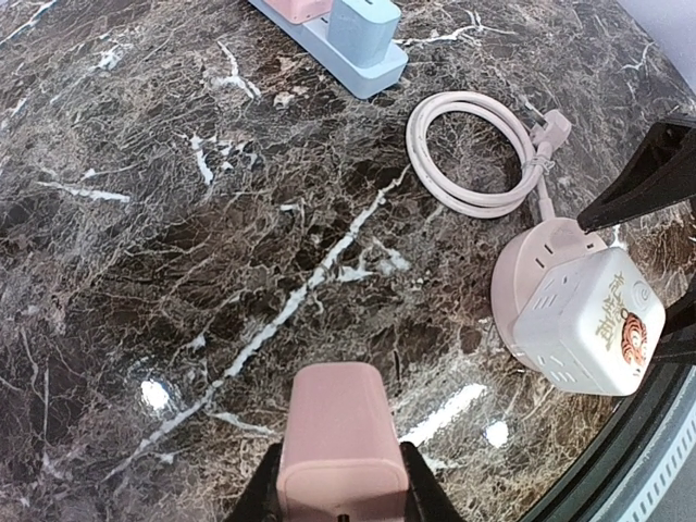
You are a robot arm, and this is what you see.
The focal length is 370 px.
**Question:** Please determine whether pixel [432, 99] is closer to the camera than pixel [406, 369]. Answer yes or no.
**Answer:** no

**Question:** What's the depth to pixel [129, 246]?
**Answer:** Its depth is about 20.4 cm.

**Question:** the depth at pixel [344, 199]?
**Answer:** Depth: 22.8 cm.

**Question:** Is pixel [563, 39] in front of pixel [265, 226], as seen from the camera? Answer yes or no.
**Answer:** no

